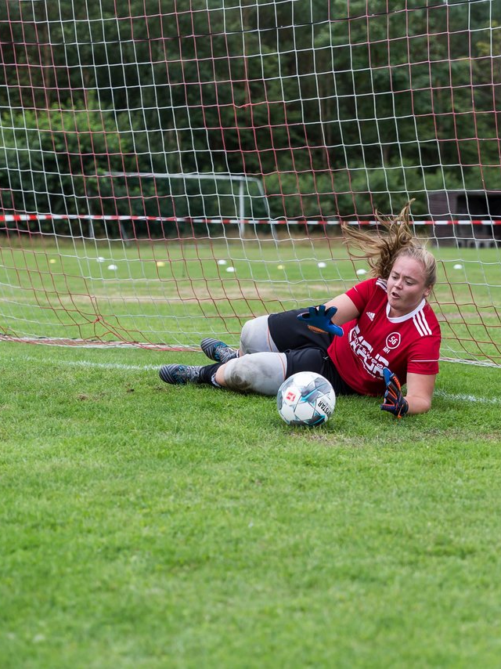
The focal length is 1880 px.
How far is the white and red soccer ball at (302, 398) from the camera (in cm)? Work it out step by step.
Edges: (276, 398), (336, 398)
True span ≈ 27.7 cm
Span in pixels = 336 − 276 = 60 px
Depth = focal length × true span / span in pixels = 1880 × 27.7 / 60 = 867.9 cm
